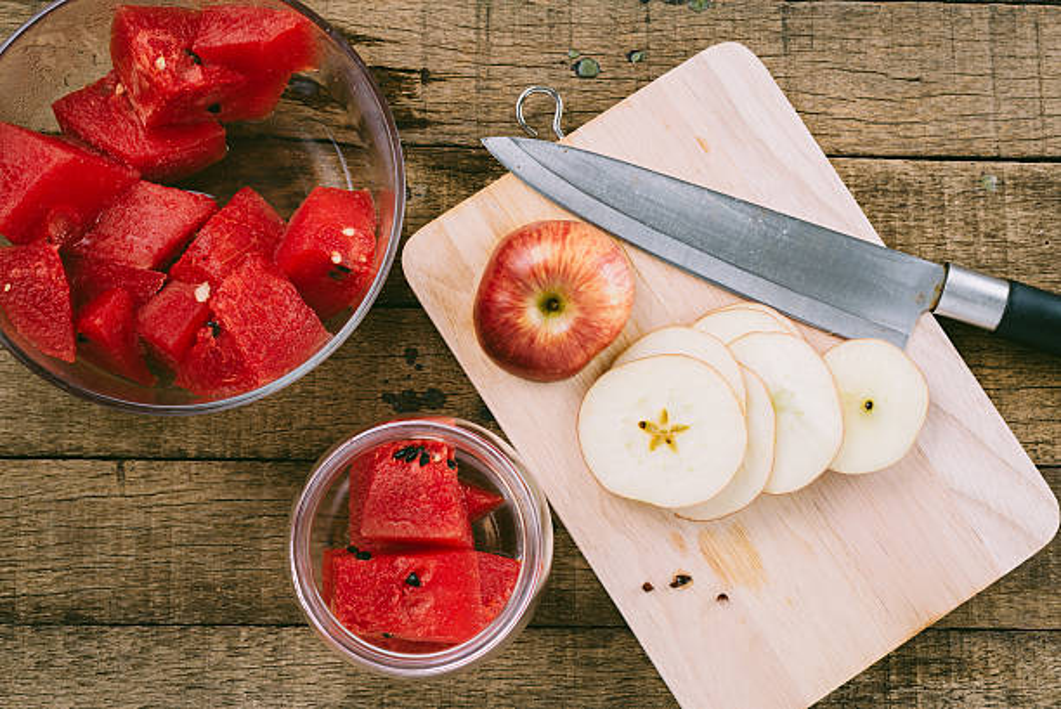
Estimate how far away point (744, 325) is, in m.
0.852
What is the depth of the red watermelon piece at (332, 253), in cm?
81.5
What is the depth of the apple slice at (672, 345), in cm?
84.3
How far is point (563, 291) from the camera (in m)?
0.830
